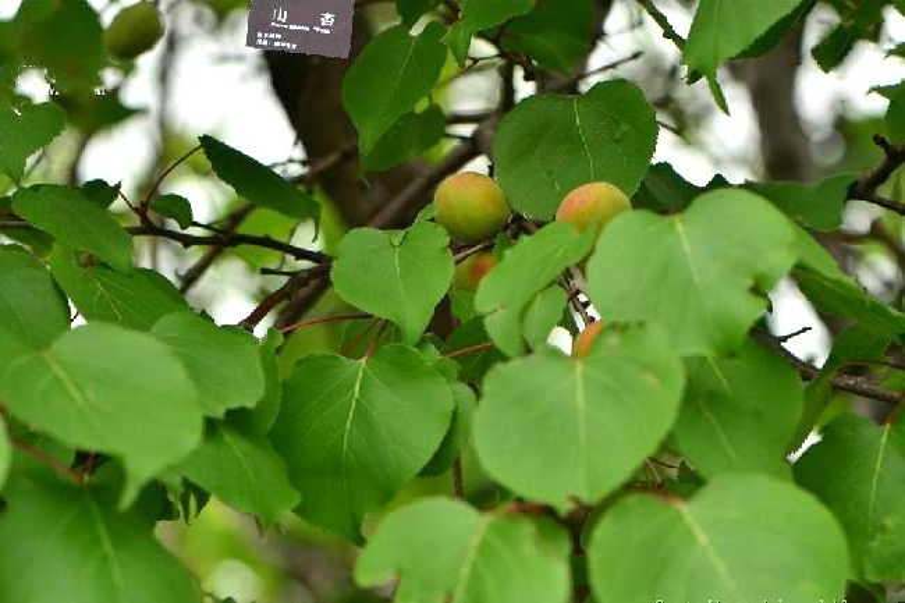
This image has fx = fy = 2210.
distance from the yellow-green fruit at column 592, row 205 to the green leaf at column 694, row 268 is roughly 0.118 m
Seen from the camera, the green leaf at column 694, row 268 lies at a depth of 0.660 m.
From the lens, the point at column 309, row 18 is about 0.873 m away.
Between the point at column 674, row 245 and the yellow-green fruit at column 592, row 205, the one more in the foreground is the point at column 674, row 245.
